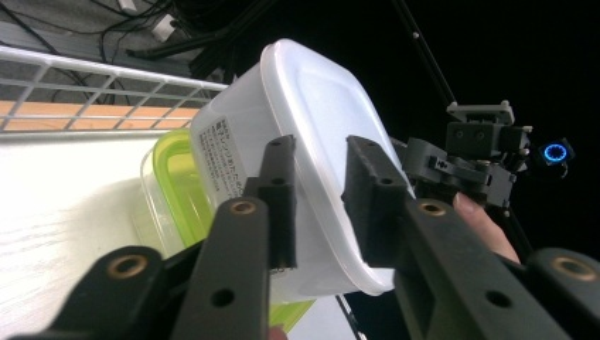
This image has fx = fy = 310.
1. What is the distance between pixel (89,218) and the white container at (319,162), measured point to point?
118 millimetres
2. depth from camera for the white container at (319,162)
110 millimetres
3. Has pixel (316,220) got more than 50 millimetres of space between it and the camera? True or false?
True
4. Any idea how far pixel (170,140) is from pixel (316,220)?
83 millimetres
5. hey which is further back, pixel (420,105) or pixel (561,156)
Pixel (420,105)
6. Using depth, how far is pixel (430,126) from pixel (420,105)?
89 millimetres
